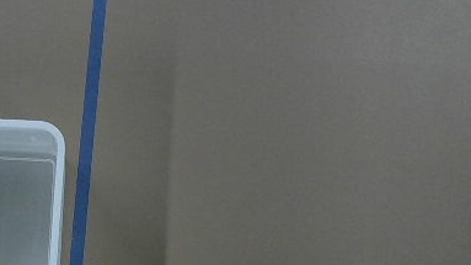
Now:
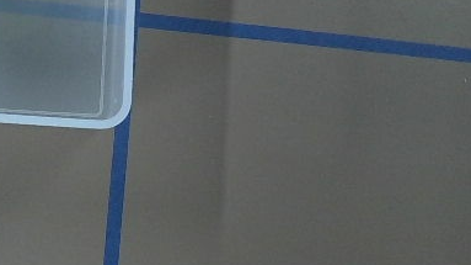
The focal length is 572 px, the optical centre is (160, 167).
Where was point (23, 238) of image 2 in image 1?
out of view
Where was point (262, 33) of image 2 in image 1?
out of view
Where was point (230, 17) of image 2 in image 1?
out of view
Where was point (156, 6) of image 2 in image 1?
out of view
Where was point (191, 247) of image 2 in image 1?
out of view
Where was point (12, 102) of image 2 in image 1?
out of view
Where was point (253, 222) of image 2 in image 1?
out of view
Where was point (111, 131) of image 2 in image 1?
out of view
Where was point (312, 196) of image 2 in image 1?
out of view
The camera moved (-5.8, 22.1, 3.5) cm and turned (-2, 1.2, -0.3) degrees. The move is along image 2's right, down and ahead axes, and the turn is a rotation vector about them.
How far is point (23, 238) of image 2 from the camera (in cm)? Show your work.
In image 1: out of view, so can't triangulate
Estimated depth ≈ 37.6 cm
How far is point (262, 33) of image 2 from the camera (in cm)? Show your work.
In image 1: out of view, so can't triangulate
Estimated depth ≈ 39.7 cm
